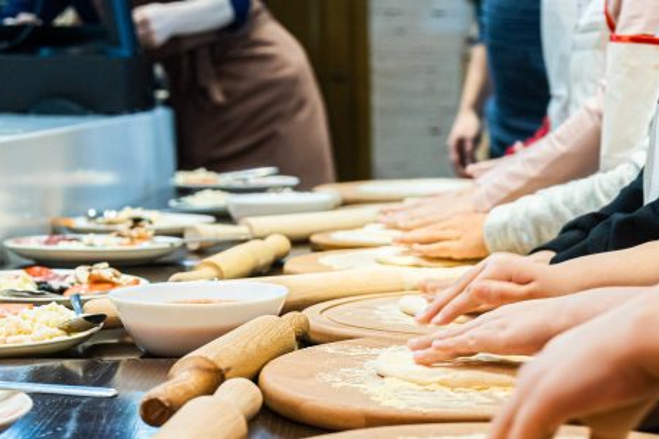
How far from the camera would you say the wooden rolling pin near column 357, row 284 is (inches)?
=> 75.2 inches
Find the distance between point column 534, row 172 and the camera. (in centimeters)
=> 256.6 centimeters
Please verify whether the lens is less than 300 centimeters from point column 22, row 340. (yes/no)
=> yes
